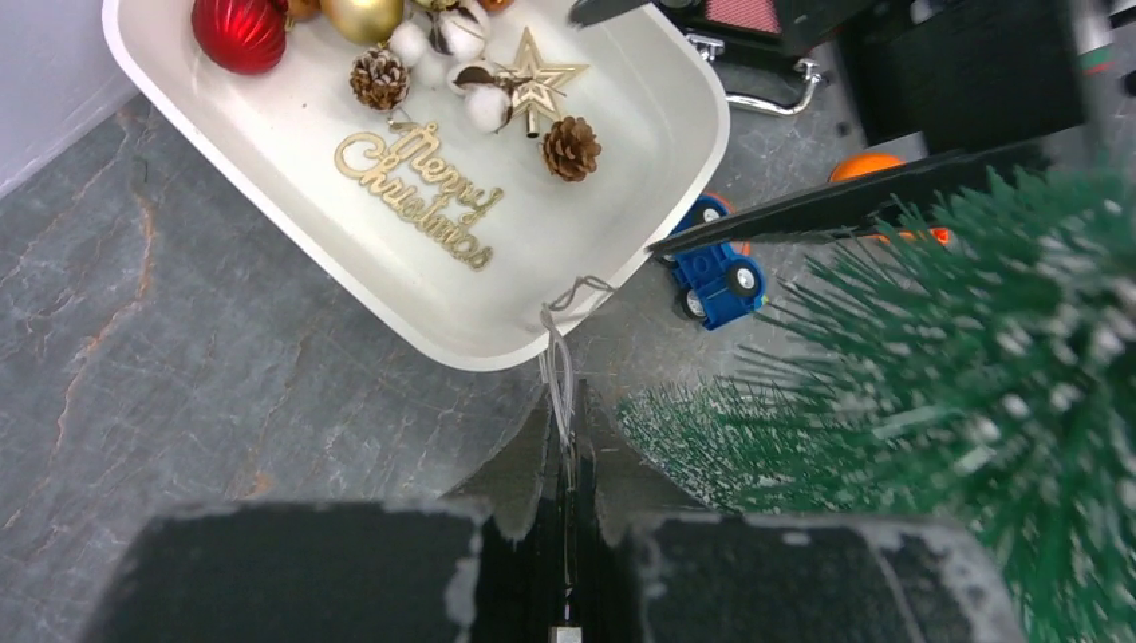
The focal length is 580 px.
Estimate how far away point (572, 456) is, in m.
0.096
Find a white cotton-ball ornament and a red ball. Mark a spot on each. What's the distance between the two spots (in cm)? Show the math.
White cotton-ball ornament: pixel (486, 99), depth ≈ 41.6 cm
Red ball: pixel (243, 43), depth ≈ 38.9 cm
Difference across the image ≈ 16.4 cm
Depth difference = 41.6 - 38.9 = 2.7 cm
Total distance = √(difference across the image² + depth difference²) = √(16.4² + 2.7²) = 16.6 cm
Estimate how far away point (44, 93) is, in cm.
37.5
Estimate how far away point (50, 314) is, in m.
0.391
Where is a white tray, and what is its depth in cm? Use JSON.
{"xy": [265, 123], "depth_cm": 42.4}
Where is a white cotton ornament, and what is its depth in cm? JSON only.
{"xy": [407, 43], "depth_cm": 40.9}
